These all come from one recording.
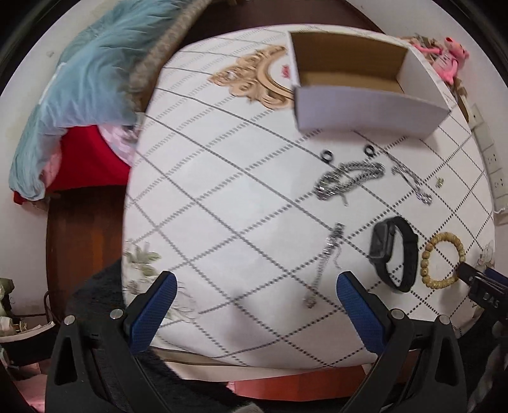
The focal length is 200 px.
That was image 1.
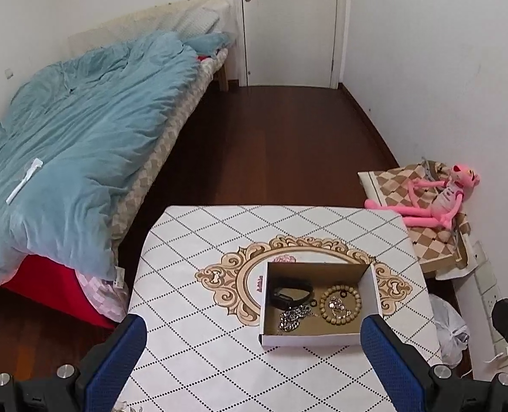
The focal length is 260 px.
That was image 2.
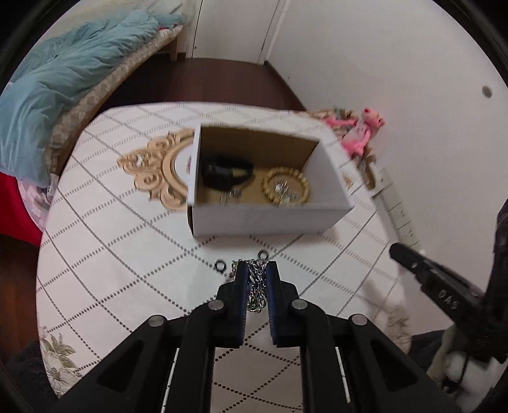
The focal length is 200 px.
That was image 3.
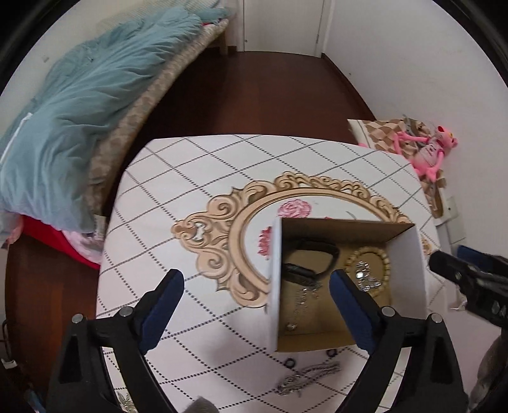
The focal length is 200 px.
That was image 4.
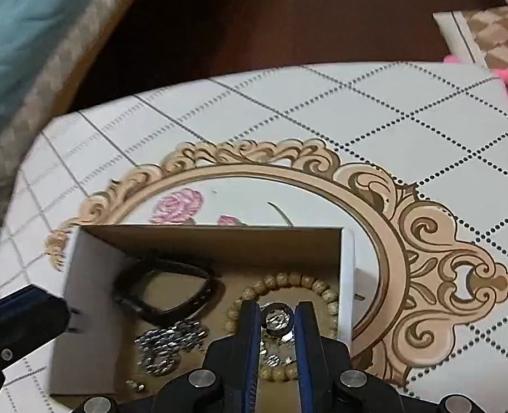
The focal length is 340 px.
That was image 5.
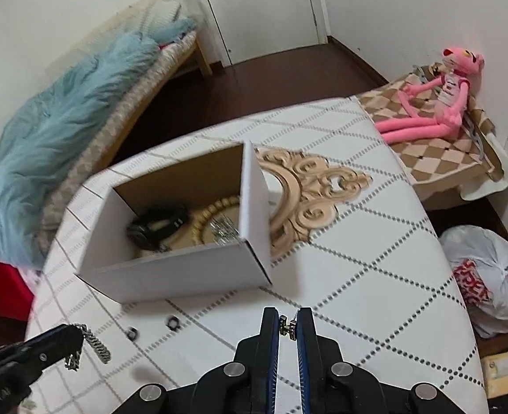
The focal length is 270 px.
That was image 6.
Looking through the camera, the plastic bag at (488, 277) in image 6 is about 0.366 m away.
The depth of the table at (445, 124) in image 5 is 0.242 m.
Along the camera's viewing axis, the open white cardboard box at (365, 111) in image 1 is 0.153 m out.
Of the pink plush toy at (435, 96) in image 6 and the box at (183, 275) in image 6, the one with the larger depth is the pink plush toy.
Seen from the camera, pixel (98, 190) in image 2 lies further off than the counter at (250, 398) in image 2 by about 0.176 m.
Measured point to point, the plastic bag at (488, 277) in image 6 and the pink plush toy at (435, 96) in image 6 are 0.549 m apart.
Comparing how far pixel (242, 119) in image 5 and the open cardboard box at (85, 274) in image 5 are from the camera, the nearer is the open cardboard box at (85, 274) in image 5.
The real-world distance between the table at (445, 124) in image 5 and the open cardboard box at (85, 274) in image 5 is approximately 0.298 m.
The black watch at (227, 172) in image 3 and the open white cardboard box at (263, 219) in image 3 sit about 0.080 m from each other.
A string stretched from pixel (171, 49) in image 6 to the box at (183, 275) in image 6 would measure 1.621 m.
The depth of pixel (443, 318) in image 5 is 0.186 m.
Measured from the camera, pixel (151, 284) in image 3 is 0.180 m away.
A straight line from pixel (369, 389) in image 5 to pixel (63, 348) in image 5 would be 0.201 m long.
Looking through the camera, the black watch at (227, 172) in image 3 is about 0.236 m away.
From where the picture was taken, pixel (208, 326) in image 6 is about 0.222 m away.
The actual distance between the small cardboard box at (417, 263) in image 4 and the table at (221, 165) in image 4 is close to 0.307 m.
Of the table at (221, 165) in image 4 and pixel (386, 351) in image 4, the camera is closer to pixel (386, 351) in image 4.
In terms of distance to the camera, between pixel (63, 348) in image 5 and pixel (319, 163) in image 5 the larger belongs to pixel (319, 163) in image 5.
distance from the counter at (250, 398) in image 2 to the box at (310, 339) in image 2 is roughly 0.131 m
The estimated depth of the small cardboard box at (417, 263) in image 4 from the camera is 0.167 m.
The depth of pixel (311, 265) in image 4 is 0.229 m.
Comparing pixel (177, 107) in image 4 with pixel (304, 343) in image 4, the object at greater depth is pixel (177, 107) in image 4.
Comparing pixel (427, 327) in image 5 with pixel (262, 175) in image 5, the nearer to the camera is pixel (427, 327) in image 5.
